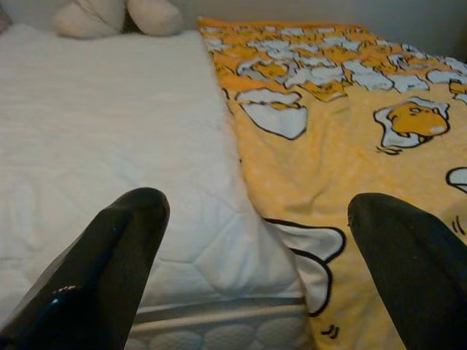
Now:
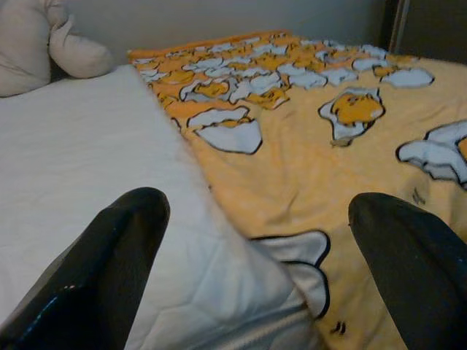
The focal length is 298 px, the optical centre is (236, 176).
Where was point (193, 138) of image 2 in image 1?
[238, 111]
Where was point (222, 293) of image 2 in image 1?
[224, 263]
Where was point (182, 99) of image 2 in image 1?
[238, 73]
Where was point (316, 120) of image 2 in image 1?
[368, 122]
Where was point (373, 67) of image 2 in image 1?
[450, 82]
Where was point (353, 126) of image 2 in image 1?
[407, 137]
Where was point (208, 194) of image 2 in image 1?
[236, 167]
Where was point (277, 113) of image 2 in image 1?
[329, 106]
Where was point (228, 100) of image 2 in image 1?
[283, 83]
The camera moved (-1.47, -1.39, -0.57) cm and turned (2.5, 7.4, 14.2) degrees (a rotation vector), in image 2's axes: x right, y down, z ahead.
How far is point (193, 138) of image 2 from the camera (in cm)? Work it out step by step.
Same point in image 1: (238, 111)
Lens distortion: small
With the camera's turn undone = (238, 111) rotated by (-2.5, -7.4, -14.2) degrees = (185, 130)
Disparity in x = 185 - 193 = -8 px, too small to triangulate
Estimated depth ≈ 53.1 cm
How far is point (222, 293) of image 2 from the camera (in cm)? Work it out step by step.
Same point in image 1: (224, 263)
Lens distortion: small
With the camera's turn undone = (224, 263) rotated by (-2.5, -7.4, -14.2) degrees = (209, 283)
Disparity in x = 209 - 222 = -13 px
Pixels from centre = 209 - 236 = -27 px
Depth = (focal length · move right - pixels from centre · move ahead) / disparity = (298 · (-1.47) - (-27) · (-0.57)) / (-13) = (-438.06 - 15.39) / (-13) = -453.45 / (-13) = 34.9 cm
